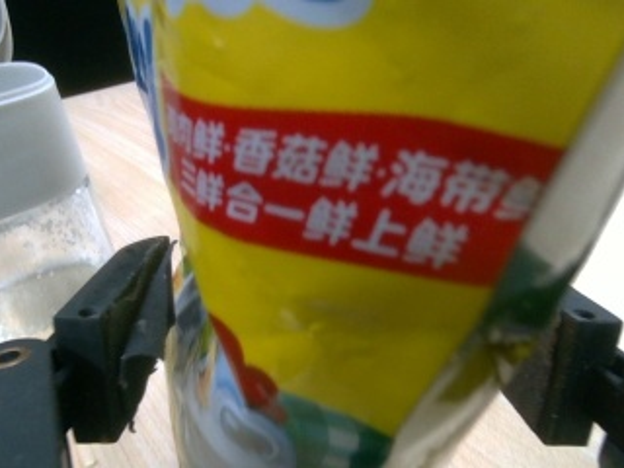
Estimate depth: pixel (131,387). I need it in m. 0.067 m
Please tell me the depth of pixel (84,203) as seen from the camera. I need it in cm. 15.3 cm
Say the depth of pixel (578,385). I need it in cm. 7.2 cm
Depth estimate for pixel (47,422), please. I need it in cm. 4.8 cm
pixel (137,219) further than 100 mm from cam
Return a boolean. true
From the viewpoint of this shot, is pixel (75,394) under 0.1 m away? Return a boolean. true
